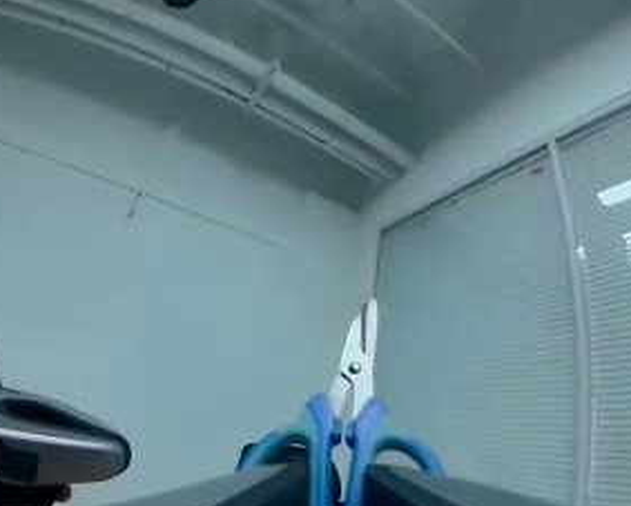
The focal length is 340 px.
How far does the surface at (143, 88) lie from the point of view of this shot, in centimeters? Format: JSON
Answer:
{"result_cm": 182.6}
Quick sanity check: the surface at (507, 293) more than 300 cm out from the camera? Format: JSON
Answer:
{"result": false}
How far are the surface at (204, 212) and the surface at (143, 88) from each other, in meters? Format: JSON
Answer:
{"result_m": 0.879}
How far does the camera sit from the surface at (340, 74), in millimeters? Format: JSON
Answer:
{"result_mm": 2236}
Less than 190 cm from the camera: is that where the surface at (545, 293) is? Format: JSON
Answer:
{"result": true}
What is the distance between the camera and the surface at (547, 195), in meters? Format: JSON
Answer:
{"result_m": 1.108}
